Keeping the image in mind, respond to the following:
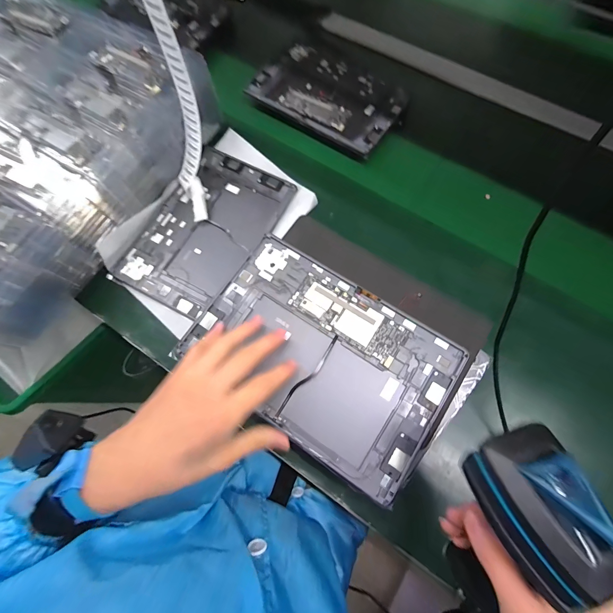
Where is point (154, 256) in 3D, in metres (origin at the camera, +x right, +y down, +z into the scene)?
(-0.219, -0.072, 0.460)

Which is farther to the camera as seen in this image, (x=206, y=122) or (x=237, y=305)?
(x=206, y=122)

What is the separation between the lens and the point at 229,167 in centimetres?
50.7

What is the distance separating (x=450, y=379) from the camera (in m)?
0.32

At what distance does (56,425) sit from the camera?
25.8 centimetres

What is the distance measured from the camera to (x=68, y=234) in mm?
379

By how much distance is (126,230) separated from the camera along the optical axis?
1.466 ft

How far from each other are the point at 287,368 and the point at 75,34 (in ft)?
1.85

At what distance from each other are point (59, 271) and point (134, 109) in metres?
0.23

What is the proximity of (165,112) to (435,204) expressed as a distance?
1.339 feet

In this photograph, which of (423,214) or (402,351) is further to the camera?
(423,214)

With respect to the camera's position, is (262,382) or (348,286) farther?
(348,286)

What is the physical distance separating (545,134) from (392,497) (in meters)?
0.60

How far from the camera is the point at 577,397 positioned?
569 mm

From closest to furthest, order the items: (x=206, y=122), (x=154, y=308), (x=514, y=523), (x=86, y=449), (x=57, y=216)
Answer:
1. (x=514, y=523)
2. (x=86, y=449)
3. (x=57, y=216)
4. (x=154, y=308)
5. (x=206, y=122)

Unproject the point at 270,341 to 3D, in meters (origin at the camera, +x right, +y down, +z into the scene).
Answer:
(-0.034, 0.034, 0.305)

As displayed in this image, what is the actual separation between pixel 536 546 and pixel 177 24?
2.941 feet

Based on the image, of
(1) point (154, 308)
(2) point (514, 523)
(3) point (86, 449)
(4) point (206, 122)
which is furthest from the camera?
(4) point (206, 122)

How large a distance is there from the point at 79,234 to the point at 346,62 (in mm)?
537

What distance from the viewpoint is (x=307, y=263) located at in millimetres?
361

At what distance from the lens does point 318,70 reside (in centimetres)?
56.8

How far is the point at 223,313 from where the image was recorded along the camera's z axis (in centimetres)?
34.7

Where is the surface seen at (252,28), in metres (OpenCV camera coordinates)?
(-0.105, -0.541, 0.622)
